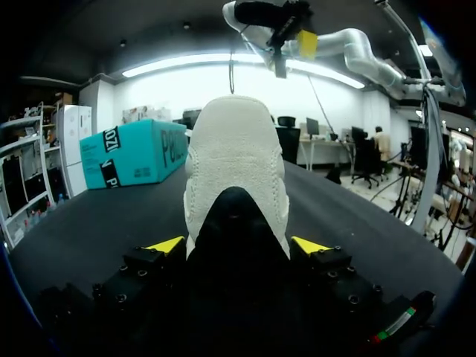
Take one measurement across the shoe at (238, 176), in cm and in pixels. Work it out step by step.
True size ≈ 6.3 cm
Opposite edges: (187, 176), (283, 176)
Size in pixels = 283 - 187 = 96 px
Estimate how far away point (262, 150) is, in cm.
9.7
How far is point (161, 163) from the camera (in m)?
0.362
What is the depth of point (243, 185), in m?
0.092
